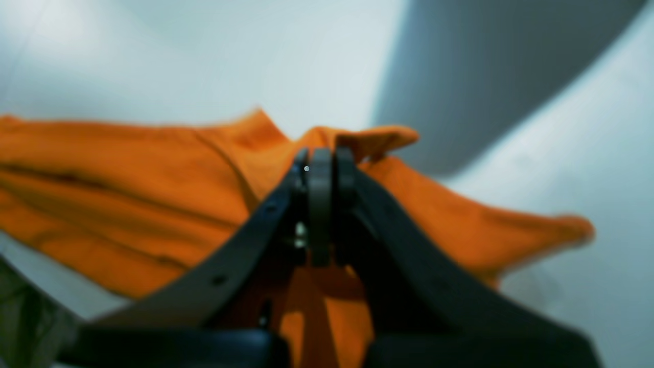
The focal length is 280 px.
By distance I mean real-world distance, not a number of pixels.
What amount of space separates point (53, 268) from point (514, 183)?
1.185 feet

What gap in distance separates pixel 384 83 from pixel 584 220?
14.4cm

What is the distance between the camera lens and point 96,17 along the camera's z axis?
277 millimetres

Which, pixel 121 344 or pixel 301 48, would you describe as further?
pixel 301 48

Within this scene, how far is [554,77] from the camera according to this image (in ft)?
0.562

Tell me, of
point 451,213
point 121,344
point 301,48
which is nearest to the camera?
point 121,344

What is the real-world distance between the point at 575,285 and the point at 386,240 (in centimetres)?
15.4

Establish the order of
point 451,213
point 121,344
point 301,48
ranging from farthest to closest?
1. point 301,48
2. point 451,213
3. point 121,344

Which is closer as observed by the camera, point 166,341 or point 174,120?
point 166,341

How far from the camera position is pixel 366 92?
19.8 cm

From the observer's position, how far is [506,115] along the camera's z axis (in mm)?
174

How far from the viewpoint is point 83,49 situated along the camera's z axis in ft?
0.898

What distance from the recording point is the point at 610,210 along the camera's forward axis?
0.155 meters

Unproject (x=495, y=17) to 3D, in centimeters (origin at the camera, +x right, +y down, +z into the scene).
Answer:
(11.2, -11.1, 18.5)

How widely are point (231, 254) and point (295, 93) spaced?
6.58 inches

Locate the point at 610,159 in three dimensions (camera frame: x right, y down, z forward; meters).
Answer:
(0.162, -0.014, 0.158)

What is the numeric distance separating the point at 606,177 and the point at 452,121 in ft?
0.293

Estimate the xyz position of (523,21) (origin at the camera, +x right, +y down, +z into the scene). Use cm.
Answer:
(12.8, -10.6, 18.0)

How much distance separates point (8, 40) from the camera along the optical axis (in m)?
0.306

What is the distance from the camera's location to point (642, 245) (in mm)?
149

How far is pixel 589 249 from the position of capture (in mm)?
154

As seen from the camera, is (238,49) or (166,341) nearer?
(166,341)

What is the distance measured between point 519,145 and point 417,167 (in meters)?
0.061
